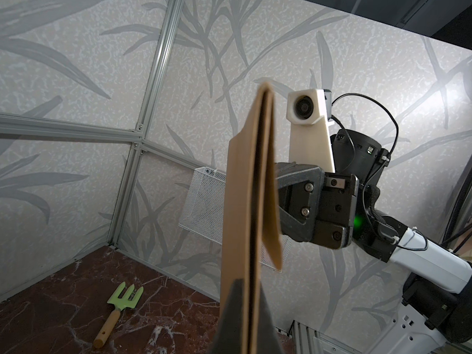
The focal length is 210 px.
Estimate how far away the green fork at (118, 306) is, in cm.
51.1
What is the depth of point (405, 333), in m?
0.378
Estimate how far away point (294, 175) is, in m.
0.174
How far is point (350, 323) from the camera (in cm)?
70.9
